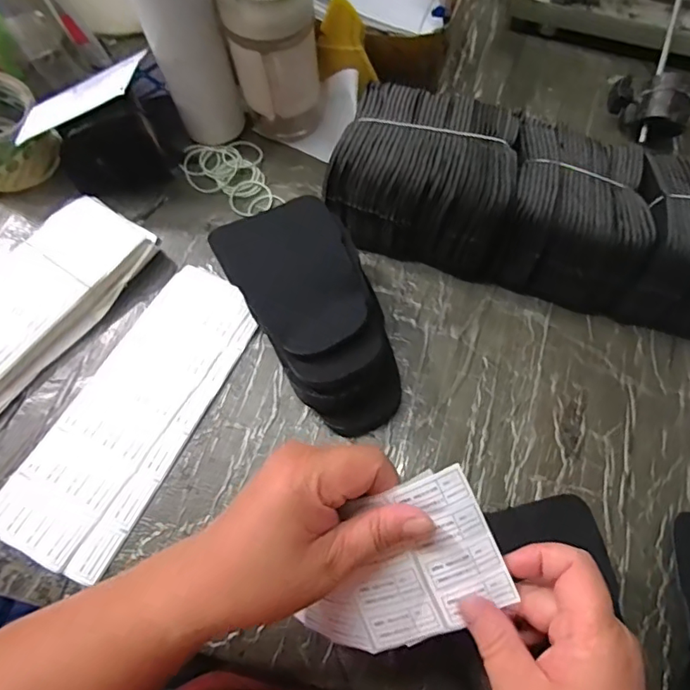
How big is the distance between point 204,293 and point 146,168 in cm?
15.0

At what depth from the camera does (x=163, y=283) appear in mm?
500

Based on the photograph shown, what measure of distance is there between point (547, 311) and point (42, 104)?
50.3 centimetres

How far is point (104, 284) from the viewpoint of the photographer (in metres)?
0.484

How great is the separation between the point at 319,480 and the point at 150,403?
0.266m

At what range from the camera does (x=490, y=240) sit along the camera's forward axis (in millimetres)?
430

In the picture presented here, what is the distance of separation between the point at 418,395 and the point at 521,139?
0.807ft

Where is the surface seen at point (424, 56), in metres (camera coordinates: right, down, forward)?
(0.084, -0.295, 0.520)

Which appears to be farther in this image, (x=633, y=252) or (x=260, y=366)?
(x=260, y=366)

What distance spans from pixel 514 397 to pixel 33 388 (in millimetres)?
418

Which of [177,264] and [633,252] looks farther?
[177,264]

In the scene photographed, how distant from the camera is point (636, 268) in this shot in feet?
1.303

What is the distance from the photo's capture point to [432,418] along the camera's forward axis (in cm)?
43.9

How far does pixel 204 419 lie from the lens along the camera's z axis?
0.449 metres

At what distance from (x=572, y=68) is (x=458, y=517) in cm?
57.4

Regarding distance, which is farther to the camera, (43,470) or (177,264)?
(177,264)

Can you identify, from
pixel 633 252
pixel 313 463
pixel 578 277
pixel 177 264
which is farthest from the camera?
pixel 177 264

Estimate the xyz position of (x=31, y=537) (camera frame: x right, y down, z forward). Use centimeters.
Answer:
(-23.4, 14.7, 41.2)

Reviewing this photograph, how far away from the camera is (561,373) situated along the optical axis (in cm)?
44.5

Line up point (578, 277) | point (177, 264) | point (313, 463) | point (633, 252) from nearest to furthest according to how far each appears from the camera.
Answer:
1. point (313, 463)
2. point (633, 252)
3. point (578, 277)
4. point (177, 264)

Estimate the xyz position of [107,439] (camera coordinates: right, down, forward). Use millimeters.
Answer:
(-192, 79, 442)

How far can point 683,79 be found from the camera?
48.5cm

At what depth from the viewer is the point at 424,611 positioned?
0.257 m
